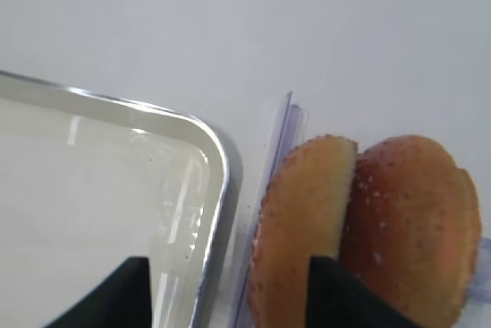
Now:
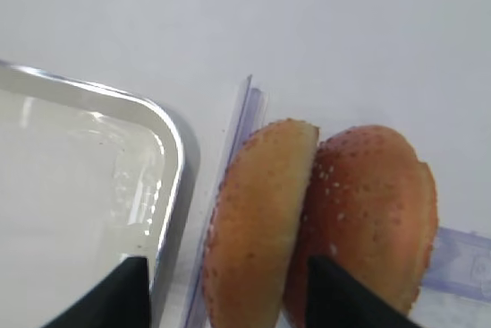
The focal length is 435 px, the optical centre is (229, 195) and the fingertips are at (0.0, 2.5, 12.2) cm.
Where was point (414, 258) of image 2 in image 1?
[459, 263]
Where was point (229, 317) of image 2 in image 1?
out of view
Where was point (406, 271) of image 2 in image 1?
[452, 277]
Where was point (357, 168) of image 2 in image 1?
[396, 176]
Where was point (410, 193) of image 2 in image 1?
[450, 199]
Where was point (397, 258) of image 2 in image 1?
[442, 264]
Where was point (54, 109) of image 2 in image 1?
[101, 127]
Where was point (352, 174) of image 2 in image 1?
[392, 183]
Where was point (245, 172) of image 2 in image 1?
[286, 189]
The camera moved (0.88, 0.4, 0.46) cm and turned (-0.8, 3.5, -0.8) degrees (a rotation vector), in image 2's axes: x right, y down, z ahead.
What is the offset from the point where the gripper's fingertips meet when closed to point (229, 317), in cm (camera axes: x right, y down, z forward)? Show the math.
Match in image 1: out of view, so can't triangulate
Depth ≈ 13.5 cm
Right of the camera = (x - centre x) * depth / focal length = (229 - 229) * 13.5 / 435 = 0.0 cm
Down from the camera = (y - centre y) * depth / focal length = (317 - 195) * 13.5 / 435 = 3.8 cm
From the fingertips = (right, down, depth) - fingertips = (0.0, 3.8, 13.5) - (0.0, 2.5, 12.2) = (0.0, 1.3, 1.3) cm
Would the fingertips close on that exact spot? maybe
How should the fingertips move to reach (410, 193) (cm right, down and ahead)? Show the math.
Match in image 1: (450, 199)
Lens distortion: small
With the camera's turn undone = (450, 199) rotated by (0.8, -3.5, 0.8) degrees = (417, 196)
Disparity in x = 417 - 410 = 7 px, too small to triangulate
Depth ≈ 14.3 cm
Right of the camera = (x - centre x) * depth / focal length = (410 - 229) * 14.3 / 435 = 6.0 cm
Down from the camera = (y - centre y) * depth / focal length = (193 - 195) * 14.3 / 435 = -0.1 cm
From the fingertips = (right, down, depth) - fingertips = (6.0, -0.1, 14.3) - (0.0, 2.5, 12.2) = (6.0, -2.6, 2.1) cm
Would the fingertips close on that exact spot? no
